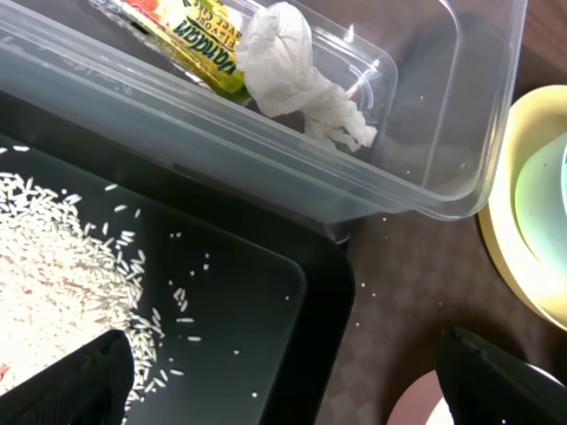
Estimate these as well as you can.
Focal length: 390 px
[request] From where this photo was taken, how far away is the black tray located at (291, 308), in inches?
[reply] 8.4 in.
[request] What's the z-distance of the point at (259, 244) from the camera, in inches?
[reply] 8.4 in.
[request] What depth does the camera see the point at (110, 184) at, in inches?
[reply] 7.7 in.
